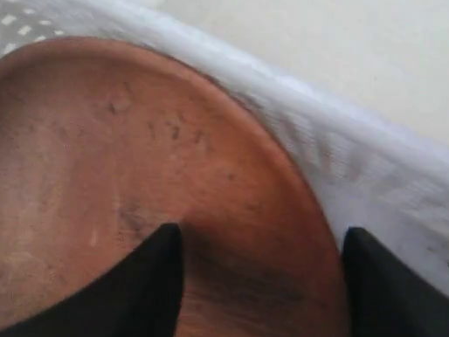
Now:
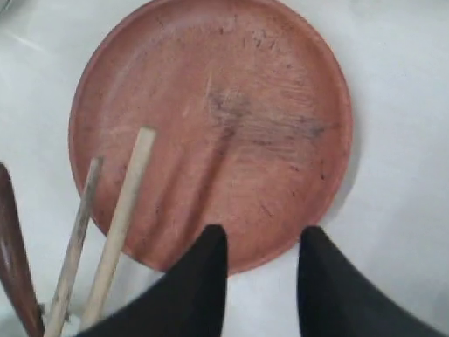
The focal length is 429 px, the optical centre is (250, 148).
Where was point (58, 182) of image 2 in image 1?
out of view
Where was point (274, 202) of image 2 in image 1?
out of view
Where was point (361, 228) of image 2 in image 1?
out of view
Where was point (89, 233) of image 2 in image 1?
out of view
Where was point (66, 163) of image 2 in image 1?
out of view
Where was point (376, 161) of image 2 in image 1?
out of view
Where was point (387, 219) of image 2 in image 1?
out of view
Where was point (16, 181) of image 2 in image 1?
out of view
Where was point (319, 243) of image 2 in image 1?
on the gripper
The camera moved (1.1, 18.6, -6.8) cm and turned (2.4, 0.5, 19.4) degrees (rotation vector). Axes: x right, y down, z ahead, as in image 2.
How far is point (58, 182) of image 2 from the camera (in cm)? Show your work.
In image 1: out of view, so can't triangulate
Depth ~ 25.3 cm
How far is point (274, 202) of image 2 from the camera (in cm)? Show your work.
In image 1: out of view, so can't triangulate
Depth ~ 21.2 cm
